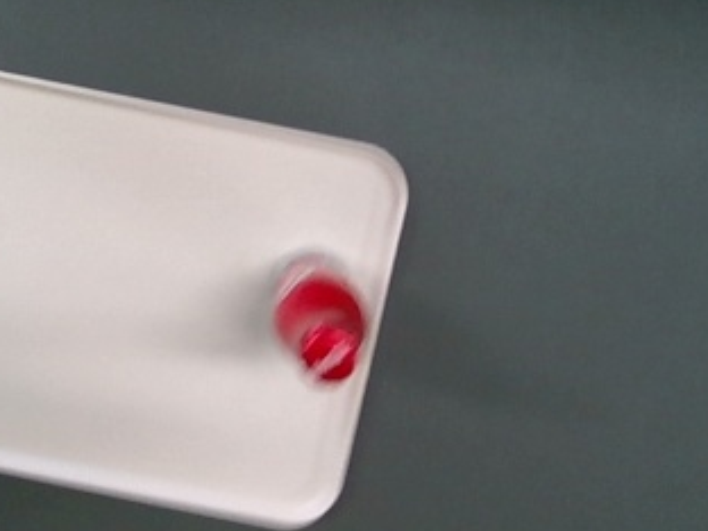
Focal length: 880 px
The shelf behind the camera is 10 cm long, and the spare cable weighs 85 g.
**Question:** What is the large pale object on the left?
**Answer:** A white tray

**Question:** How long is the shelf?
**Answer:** The shelf is 10 cm long.

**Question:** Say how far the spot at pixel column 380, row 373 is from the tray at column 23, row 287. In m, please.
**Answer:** ~0.252 m

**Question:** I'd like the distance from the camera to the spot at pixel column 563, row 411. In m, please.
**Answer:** ~0.634 m

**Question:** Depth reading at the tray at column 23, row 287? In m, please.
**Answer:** ~0.573 m

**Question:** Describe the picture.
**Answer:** A blurry view from above shows a small red bottle-like object near the end of a white tray on a dark grey-green surface.

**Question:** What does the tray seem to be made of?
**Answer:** Plastic, by the look of it

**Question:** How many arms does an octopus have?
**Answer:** An octopus has eight arms.

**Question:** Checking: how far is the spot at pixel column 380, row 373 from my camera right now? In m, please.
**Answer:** ~0.614 m

